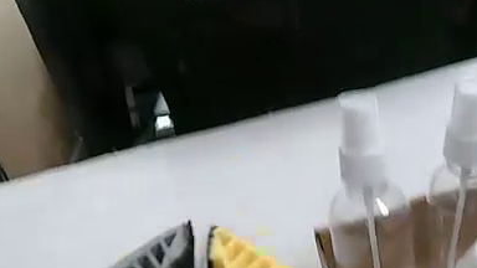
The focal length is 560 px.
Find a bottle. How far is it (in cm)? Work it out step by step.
Pixel: (369, 210)
Edge pixels: (329, 221), (410, 217)
Size in pixels = sqrt((410 - 329)^2 + (221 - 217)^2) = 81 px
Actual size: about 4.0 cm
Distance = focal length * actual size / size in pixels = 560 * 4.0 / 81 = 27.7 cm
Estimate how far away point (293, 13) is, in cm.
72.9
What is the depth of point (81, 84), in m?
1.630
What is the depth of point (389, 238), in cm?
28.0
